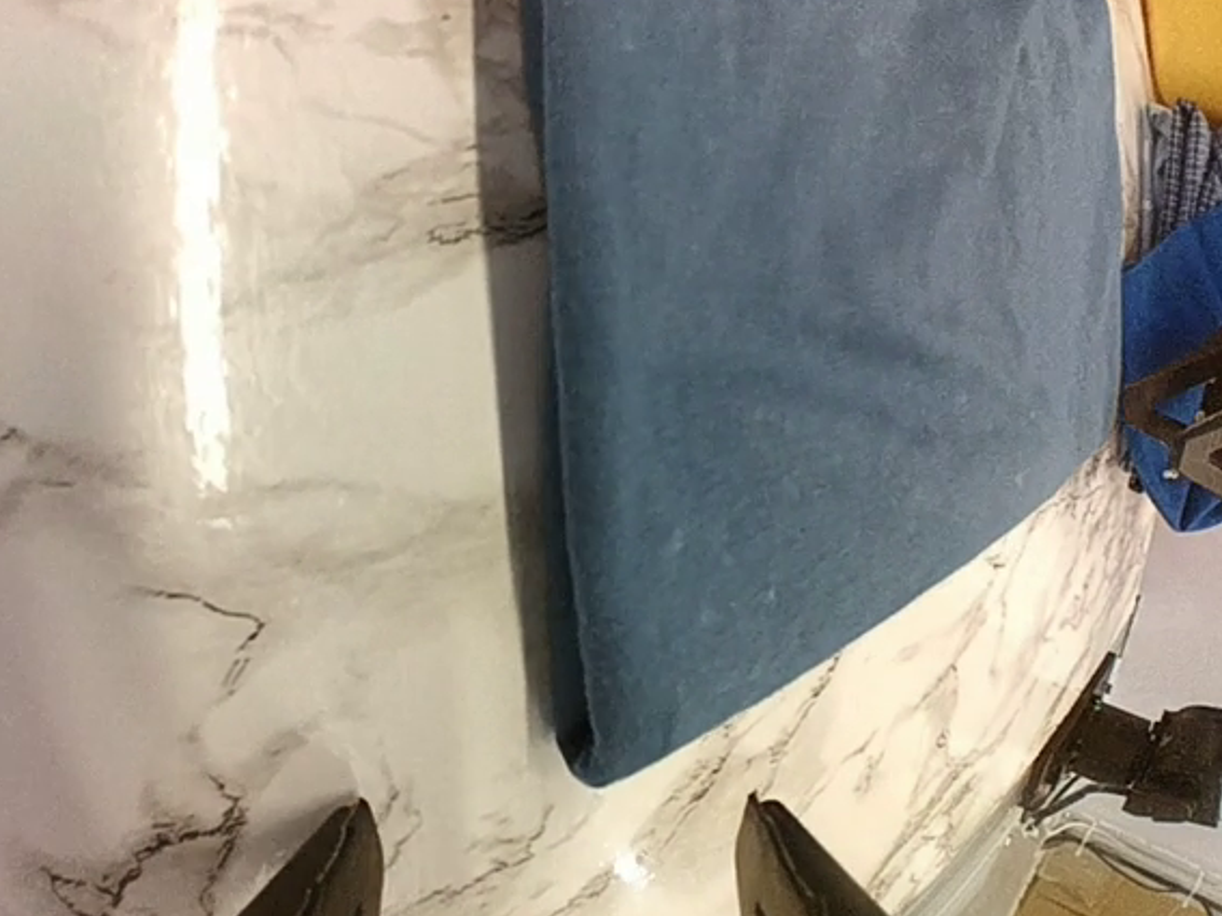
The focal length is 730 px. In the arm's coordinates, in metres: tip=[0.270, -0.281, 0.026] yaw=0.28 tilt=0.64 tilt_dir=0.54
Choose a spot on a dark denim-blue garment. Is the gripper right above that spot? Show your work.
Dark denim-blue garment: at (828, 147)
Going straight down, the gripper lands at: (491, 777)
Gap right in the picture ≈ 0.070 m
Gap up in the picture ≈ 0.099 m
Picture right, in the arm's axes = (cos(yaw), sin(yaw)) = (cos(0.28), sin(0.28)) = (0.961, 0.276)
Picture up, in the arm's axes = (-sin(yaw), cos(yaw)) = (-0.276, 0.961)
Move = gap right × picture right + gap up × picture up = 0.070 × (0.961, 0.276) + 0.099 × (-0.276, 0.961) = (0.040, 0.114) m
Target = tip + move = (0.270, -0.281) + (0.040, 0.114) = (0.310, -0.167) m
Length of the move = √(0.040² + 0.114²) = 0.121 m
Lined up (within 0.02 m)? 0.121 ≥ 0.02, so no
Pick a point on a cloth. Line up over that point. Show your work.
Cloth: at (1177, 287)
Going straight down, the gripper lands at: (491, 777)
Gap right in the picture ≈ 0.382 m
Gap up in the picture ≈ 0.084 m
Picture right, in the arm's axes = (cos(yaw), sin(yaw)) = (cos(0.28), sin(0.28)) = (0.961, 0.276)
Picture up, in the arm's axes = (-sin(yaw), cos(yaw)) = (-0.276, 0.961)
Move = gap right × picture right + gap up × picture up = 0.382 × (0.961, 0.276) + 0.084 × (-0.276, 0.961) = (0.344, 0.186) m
Target = tip + move = (0.270, -0.281) + (0.344, 0.186) = (0.614, -0.095) m
Length of the move = √(0.344² + 0.186²) = 0.391 m
Lined up already (within 0.02 m)? 0.391 ≥ 0.02, so no
